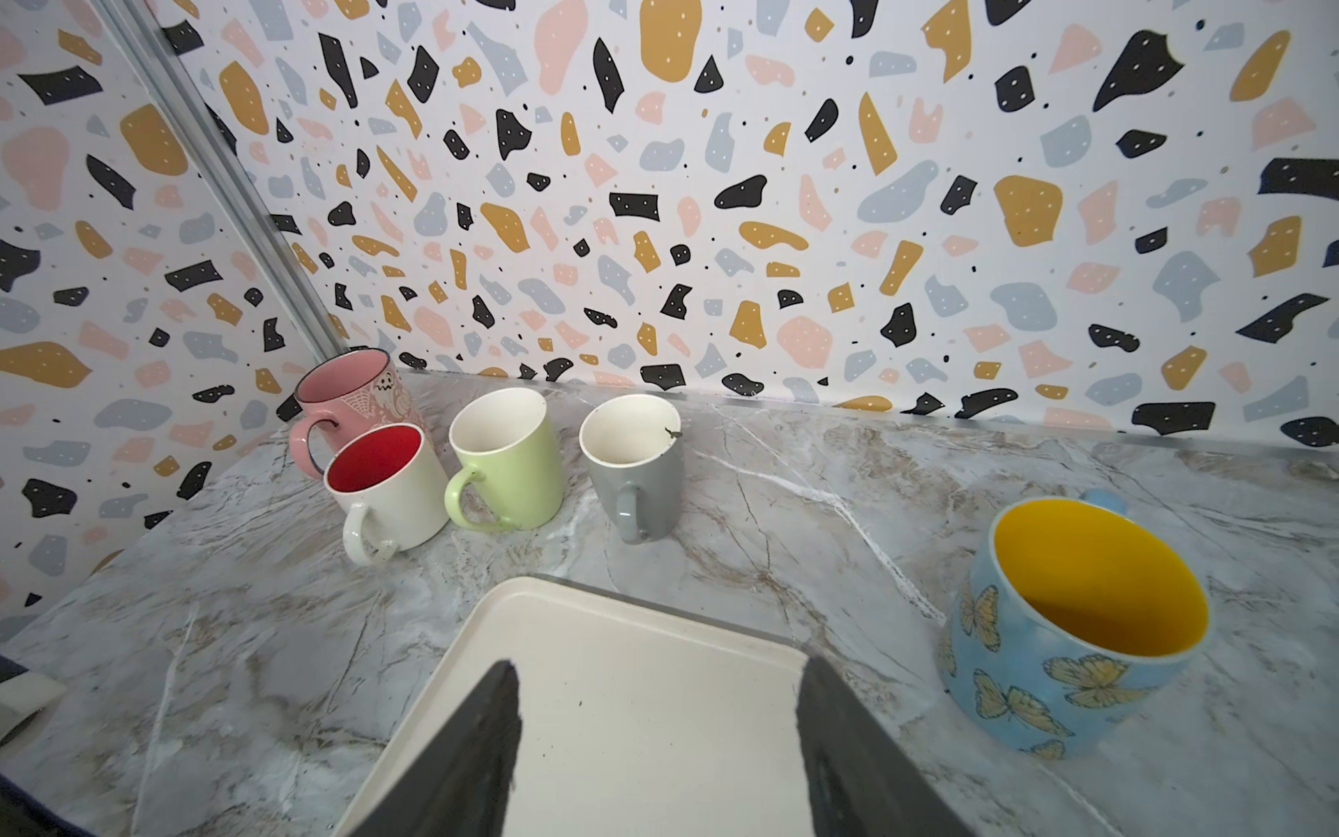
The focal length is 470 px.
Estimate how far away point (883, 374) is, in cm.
50.2
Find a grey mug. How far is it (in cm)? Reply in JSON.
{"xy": [630, 428], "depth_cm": 40.2}
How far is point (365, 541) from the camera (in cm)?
39.8
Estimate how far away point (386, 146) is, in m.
0.518
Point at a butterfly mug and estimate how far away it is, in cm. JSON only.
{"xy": [1081, 617], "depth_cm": 27.1}
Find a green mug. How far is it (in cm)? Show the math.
Pixel: (509, 466)
Edge pixels: (459, 460), (561, 460)
Size in the image = 561 - 459 = 102 px
Physical size ~ 8.2 cm
Depth = focal length * physical size / size in the image = 470 * 8.2 / 102 = 37.8 cm
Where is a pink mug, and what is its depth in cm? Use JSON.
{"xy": [356, 396], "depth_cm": 43.4}
